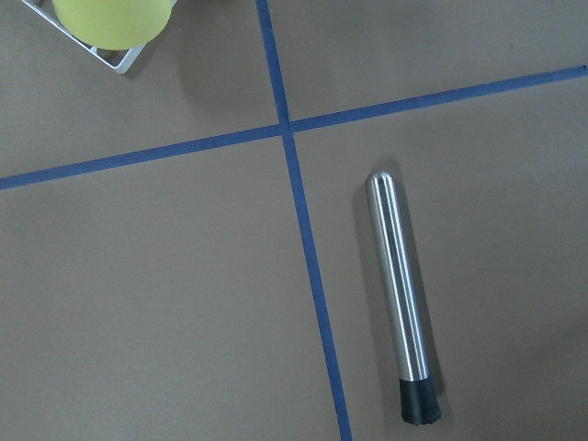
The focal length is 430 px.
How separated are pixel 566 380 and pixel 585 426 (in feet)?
0.15

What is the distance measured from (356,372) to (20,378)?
290 mm

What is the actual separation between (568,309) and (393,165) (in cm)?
19.7

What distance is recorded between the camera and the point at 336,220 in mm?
367

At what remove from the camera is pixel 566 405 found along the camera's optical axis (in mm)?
371

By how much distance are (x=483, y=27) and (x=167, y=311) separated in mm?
365

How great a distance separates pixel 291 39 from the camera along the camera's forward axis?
365 mm

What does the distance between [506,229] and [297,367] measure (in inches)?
8.53

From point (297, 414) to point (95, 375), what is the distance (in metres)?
0.18

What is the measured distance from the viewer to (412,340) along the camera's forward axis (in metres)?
0.35

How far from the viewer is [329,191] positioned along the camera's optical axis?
36.7 centimetres

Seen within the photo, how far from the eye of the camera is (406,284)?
351 millimetres

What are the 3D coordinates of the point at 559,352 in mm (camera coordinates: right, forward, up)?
(231, 370, -112)

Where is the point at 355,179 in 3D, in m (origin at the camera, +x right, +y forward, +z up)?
(0.052, 0.367, 0.037)

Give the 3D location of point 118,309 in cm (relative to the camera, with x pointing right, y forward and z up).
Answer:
(-15.1, 36.6, -7.4)

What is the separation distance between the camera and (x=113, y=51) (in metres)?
0.35

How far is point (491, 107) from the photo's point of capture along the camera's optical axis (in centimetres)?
36.7

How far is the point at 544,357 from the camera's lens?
370 mm
